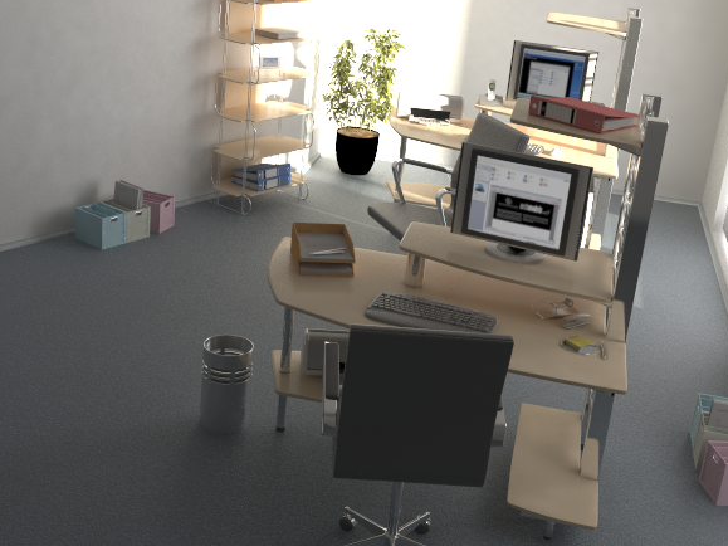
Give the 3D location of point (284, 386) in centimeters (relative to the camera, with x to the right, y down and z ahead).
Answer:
(-32, 46, 453)

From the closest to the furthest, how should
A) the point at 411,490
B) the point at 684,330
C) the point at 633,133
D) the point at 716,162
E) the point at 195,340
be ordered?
1. the point at 633,133
2. the point at 411,490
3. the point at 195,340
4. the point at 684,330
5. the point at 716,162

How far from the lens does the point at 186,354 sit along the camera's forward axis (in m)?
5.35

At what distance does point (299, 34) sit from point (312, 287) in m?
3.36

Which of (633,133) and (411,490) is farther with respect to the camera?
(411,490)

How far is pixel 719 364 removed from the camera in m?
5.85

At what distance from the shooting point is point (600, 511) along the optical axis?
4411 millimetres

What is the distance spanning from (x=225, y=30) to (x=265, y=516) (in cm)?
402

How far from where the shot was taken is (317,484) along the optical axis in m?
4.39

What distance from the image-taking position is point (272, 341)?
18.3 ft

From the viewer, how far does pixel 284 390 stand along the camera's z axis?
4499 millimetres

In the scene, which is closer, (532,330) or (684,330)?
(532,330)

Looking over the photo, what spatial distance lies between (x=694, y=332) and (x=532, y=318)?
7.49ft

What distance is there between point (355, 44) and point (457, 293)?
4.10 m

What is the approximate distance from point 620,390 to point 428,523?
0.90 m

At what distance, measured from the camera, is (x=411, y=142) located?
8.88m

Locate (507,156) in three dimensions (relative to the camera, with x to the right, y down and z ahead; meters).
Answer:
(0.55, -0.45, 4.30)

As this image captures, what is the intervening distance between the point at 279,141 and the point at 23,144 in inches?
77.2

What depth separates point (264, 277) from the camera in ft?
20.9

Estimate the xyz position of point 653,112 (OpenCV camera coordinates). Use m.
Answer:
(1.11, -0.62, 4.31)

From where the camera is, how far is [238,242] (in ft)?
22.5

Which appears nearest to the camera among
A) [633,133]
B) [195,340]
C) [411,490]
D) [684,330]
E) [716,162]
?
[633,133]

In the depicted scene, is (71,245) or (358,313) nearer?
(358,313)
